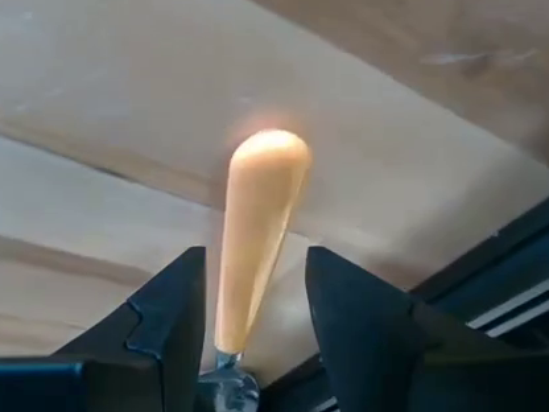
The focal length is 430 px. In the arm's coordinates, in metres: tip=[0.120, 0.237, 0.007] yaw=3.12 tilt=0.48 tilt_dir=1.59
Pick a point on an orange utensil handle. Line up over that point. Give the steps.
Orange utensil handle: at (261, 215)
Spot straight below the gripper: (252, 224)
Offset right in the image ≈ 0.002 m
Offset up in the image ≈ 0.003 m
Image right, in the arm's axes = (cos(yaw), sin(yaw)) = (cos(3.12), sin(3.12)) = (-1.000, 0.022)
Image up, in the arm's axes = (-sin(yaw), cos(yaw)) = (-0.022, -1.000)
Move = offset right × image right + offset up × image up = 0.002 × (-1.000, 0.022) + 0.003 × (-0.022, -1.000) = (-0.002, -0.003) m
Goal = tip + move = (0.120, 0.237) + (-0.002, -0.003) = (0.118, 0.234) m
Distance to move = √((-0.002)² + (-0.003)²) = 0.004 m
Lined up before moving (within 0.02 m)? 0.004 < 0.02, so yes
